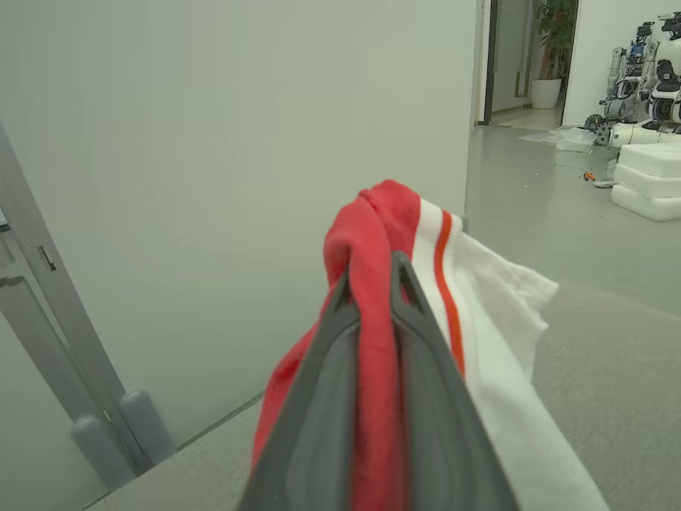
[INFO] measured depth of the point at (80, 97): 17in
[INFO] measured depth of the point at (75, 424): 21in
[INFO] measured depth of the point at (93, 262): 19in
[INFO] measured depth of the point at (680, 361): 14in
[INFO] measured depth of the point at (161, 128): 19in
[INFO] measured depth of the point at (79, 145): 17in
